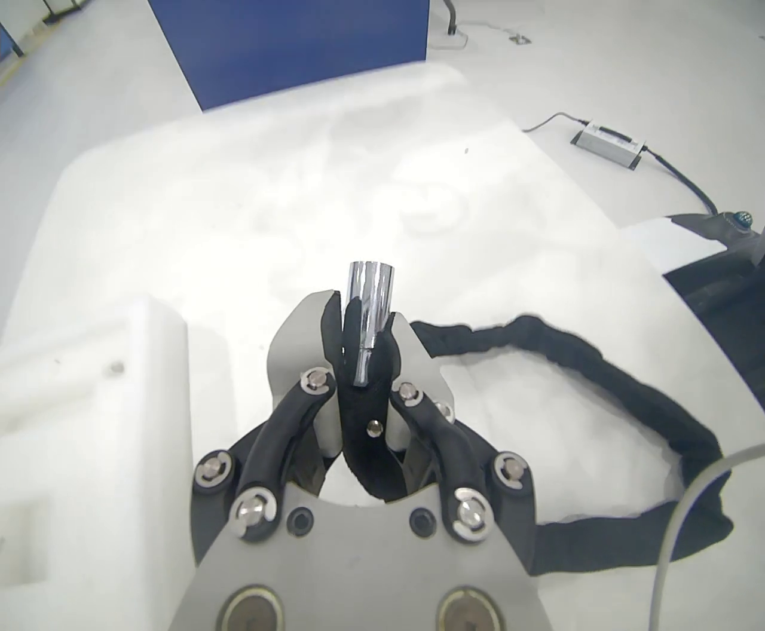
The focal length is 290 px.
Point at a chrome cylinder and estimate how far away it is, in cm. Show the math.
Pixel: (370, 279)
Endpoints: (360, 386), (372, 261)
Span in the image = √((372 - 360)² + (386 - 261)²) = 126 px
Real span ≈ 5.4 cm
Depth = focal length × real span / span in the image = 290 × 5.4 / 126 = 12.4 cm
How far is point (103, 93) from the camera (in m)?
1.844
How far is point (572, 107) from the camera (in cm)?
137.6
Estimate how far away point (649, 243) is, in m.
0.568
